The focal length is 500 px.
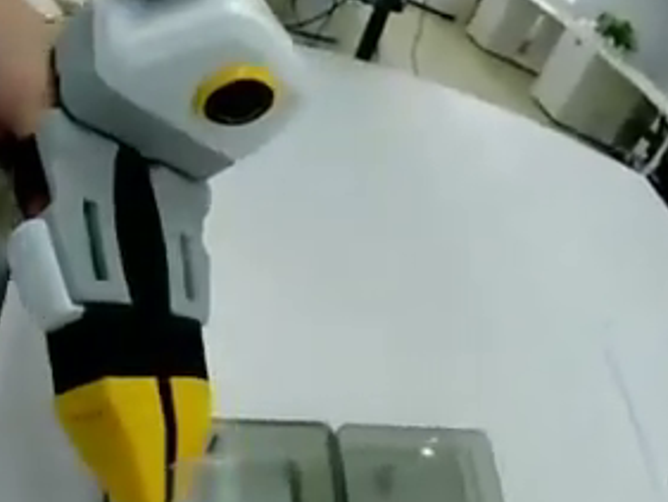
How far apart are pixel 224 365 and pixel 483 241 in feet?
1.076

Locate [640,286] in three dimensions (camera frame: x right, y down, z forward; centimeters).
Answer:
(45.1, 3.2, 63.7)

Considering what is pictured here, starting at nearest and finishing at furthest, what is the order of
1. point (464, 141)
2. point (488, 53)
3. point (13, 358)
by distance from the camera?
1. point (13, 358)
2. point (464, 141)
3. point (488, 53)

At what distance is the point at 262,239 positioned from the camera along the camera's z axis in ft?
1.317

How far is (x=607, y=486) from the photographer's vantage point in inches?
14.15

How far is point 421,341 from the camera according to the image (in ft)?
1.271

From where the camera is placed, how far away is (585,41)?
306.2cm

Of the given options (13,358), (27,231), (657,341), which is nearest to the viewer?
(27,231)

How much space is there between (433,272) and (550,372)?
14.3cm

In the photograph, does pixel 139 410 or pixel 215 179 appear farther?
pixel 215 179

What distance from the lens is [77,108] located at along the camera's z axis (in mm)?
135

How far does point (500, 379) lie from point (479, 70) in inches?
143.49

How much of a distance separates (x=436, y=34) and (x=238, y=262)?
4082mm

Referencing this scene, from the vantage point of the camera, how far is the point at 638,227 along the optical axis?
800 mm

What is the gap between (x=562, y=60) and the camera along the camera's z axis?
3284mm

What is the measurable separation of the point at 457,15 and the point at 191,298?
194.00 inches

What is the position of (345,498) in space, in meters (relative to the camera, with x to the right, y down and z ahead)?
(0.010, 0.123, 0.233)

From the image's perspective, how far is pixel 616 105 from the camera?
330.0cm

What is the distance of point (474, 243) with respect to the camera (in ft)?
1.690

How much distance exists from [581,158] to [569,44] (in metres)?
2.970

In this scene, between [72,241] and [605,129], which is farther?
[605,129]

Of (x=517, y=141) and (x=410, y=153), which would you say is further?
(x=517, y=141)

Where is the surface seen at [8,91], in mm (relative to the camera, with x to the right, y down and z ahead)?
(-108, -60, 142)
